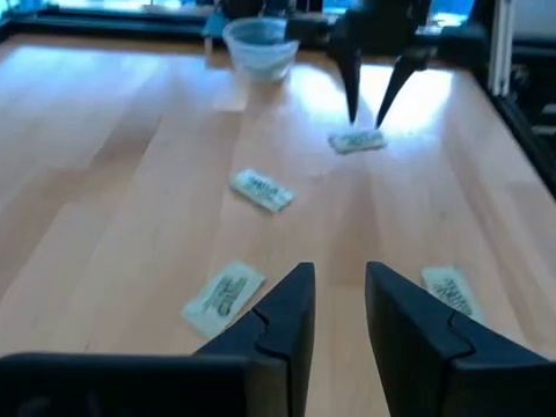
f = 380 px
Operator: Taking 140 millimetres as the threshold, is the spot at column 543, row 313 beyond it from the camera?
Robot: yes
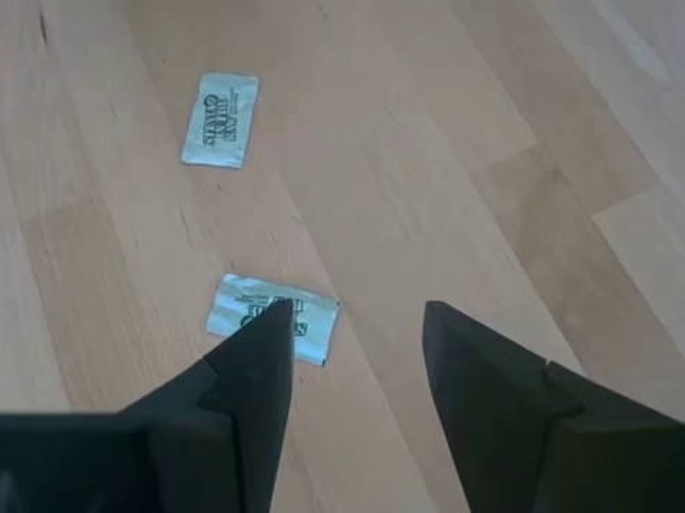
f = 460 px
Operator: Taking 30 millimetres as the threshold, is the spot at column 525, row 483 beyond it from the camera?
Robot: yes
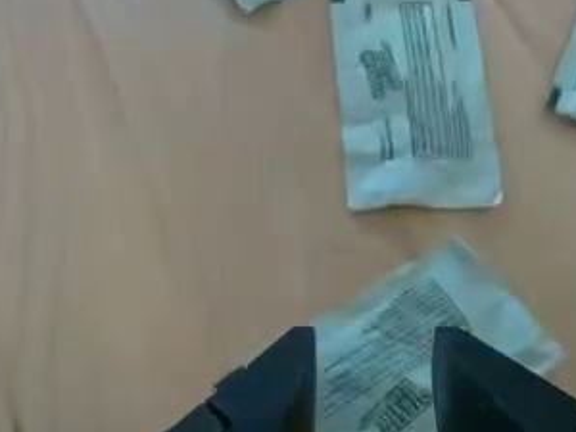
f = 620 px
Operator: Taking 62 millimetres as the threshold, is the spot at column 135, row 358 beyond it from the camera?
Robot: yes
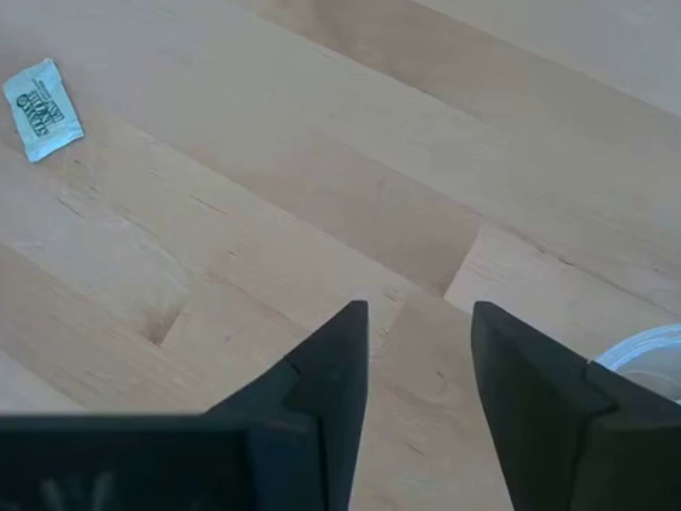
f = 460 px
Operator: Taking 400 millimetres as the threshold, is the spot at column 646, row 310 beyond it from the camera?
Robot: no
